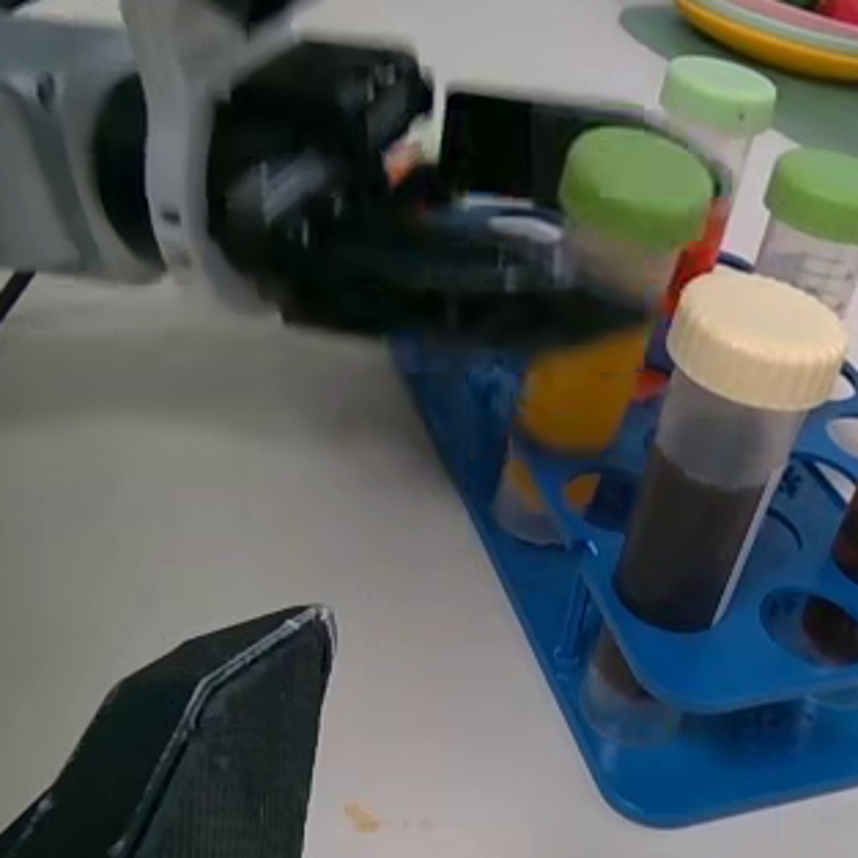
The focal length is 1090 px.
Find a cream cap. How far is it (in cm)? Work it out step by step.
Pixel: (755, 338)
Endpoints: (678, 315), (840, 369)
Apparent size = sqrt((840 - 678)^2 + (369 - 315)^2) = 171 px
Real size: about 3.3 cm
Distance from the camera = focal length * real size / apparent size = 1090 * 3.3 / 171 = 21.0 cm
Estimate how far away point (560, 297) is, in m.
0.26
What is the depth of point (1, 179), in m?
0.26
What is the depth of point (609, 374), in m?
0.28
